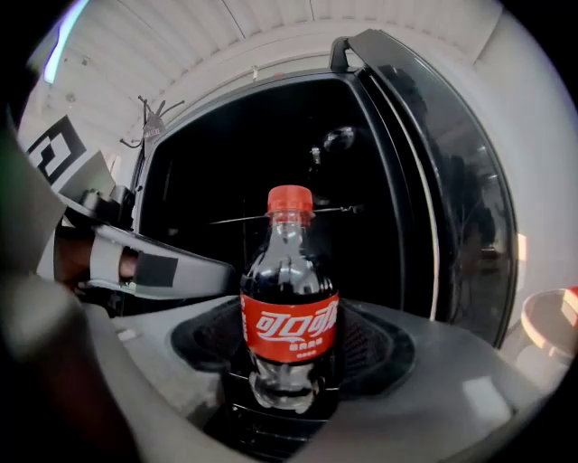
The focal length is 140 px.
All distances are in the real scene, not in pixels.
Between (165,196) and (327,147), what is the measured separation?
0.906ft

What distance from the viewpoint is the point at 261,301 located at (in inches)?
2.27

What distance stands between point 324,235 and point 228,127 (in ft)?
1.114

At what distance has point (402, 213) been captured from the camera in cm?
8.1

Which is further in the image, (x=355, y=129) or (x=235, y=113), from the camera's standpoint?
(x=235, y=113)

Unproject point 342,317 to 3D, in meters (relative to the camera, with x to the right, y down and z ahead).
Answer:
(0.030, 0.050, 0.068)

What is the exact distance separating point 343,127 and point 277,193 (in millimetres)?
128

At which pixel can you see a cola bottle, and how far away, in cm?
[290,311], 5.3 cm

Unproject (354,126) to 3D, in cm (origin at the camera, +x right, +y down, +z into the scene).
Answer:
(6.9, -11.2, 11.6)

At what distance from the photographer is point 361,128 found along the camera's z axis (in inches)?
4.21

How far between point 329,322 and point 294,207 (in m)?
0.064

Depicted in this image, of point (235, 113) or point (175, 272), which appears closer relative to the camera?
point (175, 272)

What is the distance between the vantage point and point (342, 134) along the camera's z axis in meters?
0.130

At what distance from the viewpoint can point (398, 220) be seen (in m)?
0.083

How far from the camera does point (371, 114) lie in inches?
3.57

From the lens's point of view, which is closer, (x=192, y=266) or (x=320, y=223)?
(x=192, y=266)

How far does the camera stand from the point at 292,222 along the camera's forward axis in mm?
76

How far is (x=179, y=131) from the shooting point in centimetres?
15.2
